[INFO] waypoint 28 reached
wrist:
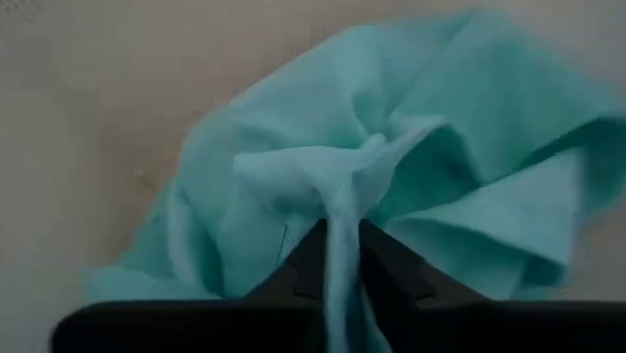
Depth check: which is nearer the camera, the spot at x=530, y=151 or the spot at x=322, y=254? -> the spot at x=322, y=254
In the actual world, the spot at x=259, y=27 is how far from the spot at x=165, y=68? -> about 6.7 centimetres
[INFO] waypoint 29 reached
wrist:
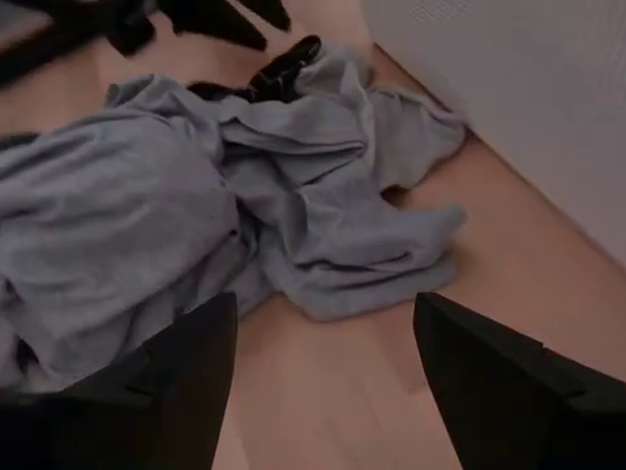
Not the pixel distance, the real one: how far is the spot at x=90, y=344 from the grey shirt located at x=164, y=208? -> about 8.1 centimetres
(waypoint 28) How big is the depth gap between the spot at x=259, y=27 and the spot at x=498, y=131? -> about 4.2 centimetres
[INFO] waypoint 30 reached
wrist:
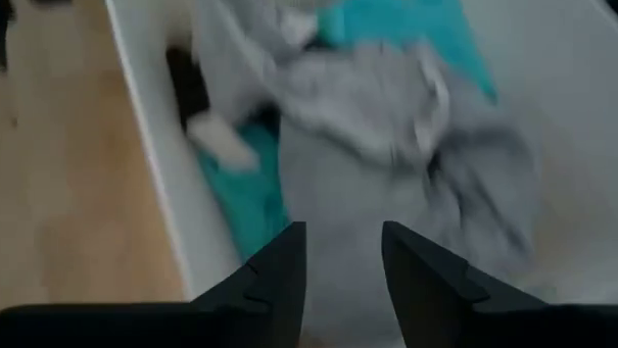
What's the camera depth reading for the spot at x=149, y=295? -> about 33.9 centimetres
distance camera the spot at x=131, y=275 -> about 34.6 centimetres
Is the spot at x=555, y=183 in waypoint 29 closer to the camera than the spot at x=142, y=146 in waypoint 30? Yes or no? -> yes
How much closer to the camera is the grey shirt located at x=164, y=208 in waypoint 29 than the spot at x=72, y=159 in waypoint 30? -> 19.0 centimetres
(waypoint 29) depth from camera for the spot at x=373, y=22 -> about 32.9 centimetres
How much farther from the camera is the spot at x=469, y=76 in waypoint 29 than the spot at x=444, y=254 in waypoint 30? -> 16.5 centimetres
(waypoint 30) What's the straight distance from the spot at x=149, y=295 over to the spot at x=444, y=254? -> about 34.4 centimetres
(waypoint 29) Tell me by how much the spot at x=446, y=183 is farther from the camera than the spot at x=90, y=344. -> about 7.1 centimetres
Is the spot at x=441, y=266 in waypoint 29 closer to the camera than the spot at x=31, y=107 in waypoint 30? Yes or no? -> yes
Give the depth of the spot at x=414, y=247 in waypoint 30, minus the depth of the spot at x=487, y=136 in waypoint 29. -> -17.9 centimetres
